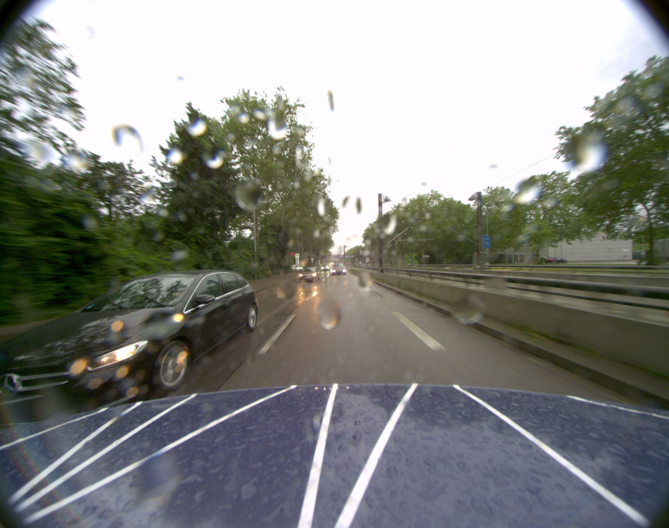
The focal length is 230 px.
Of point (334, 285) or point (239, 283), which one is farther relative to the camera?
point (334, 285)

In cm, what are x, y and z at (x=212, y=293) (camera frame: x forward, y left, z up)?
(437, 229, -49)

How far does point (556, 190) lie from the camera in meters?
44.6

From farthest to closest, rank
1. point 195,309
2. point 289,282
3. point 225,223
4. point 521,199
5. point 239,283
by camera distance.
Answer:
1. point 521,199
2. point 289,282
3. point 225,223
4. point 239,283
5. point 195,309

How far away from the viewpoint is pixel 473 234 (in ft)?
187

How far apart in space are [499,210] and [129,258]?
55887 millimetres

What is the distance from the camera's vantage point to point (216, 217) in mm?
17927

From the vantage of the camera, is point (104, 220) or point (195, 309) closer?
point (195, 309)

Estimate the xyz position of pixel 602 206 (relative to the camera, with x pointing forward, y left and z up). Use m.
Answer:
(25.57, -28.98, 6.49)

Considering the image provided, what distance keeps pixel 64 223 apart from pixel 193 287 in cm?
731

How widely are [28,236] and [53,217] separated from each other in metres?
0.76

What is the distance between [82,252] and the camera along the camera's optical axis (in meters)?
7.75

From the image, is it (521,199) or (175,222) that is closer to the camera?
(175,222)

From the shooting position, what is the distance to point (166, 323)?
3.12m

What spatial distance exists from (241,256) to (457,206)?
59.0m

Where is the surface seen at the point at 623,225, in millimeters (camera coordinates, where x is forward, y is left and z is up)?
(27585, -33755, 4781)

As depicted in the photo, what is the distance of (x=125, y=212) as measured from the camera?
1565 cm

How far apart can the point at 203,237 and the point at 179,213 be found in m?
2.42

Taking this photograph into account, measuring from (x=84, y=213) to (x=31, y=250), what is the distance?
2.30 m

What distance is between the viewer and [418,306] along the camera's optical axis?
8.36 meters

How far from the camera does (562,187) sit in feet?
142

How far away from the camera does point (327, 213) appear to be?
127 feet

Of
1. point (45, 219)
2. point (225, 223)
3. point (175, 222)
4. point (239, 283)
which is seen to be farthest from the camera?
point (225, 223)
